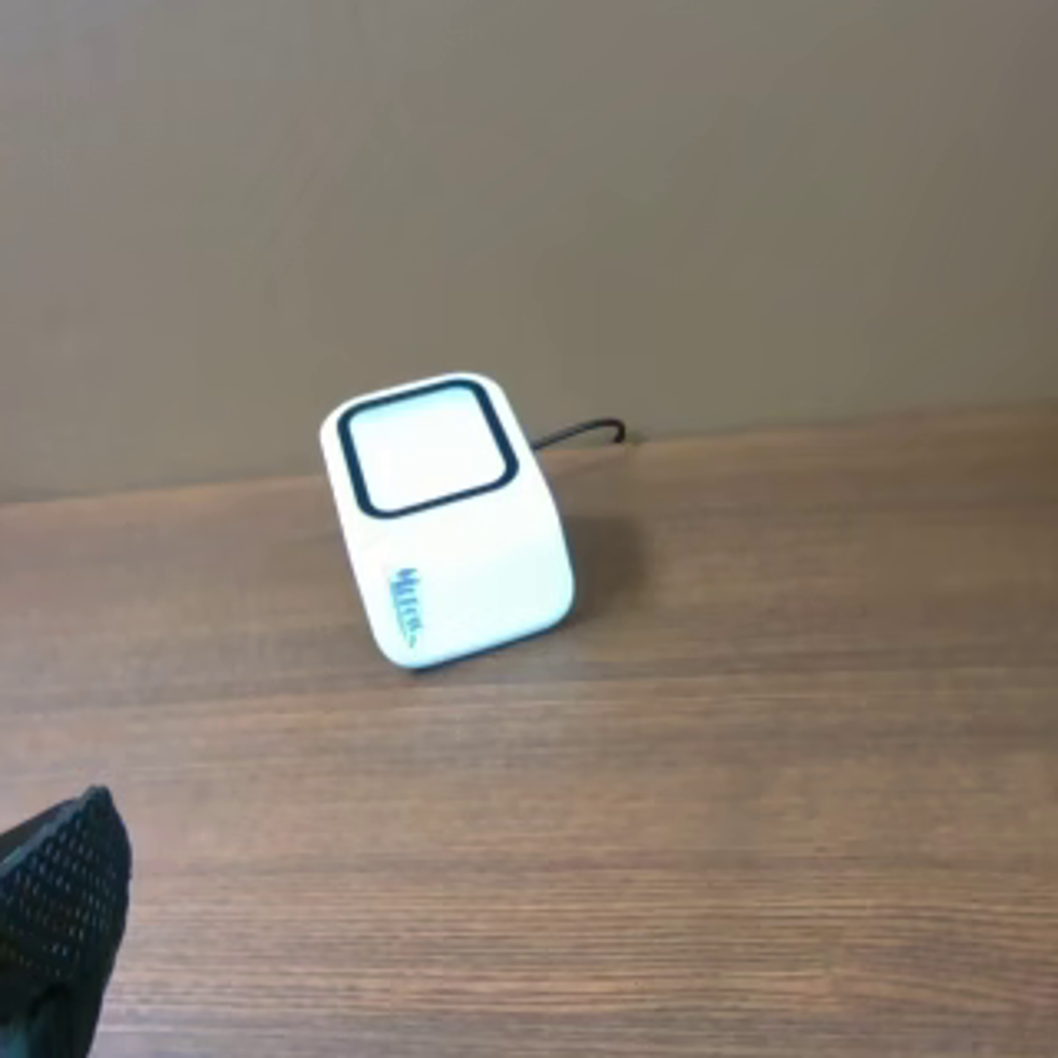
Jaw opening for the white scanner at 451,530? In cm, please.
8.9 cm
